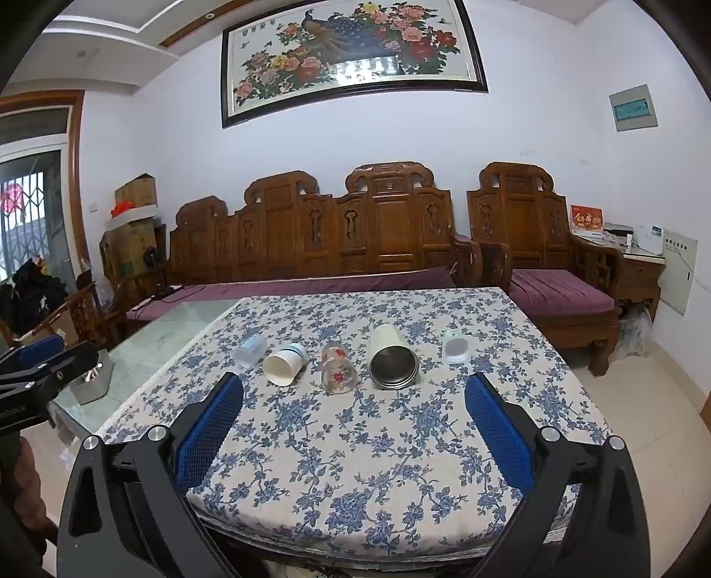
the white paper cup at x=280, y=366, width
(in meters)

0.061

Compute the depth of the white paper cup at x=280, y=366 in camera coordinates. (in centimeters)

51.3

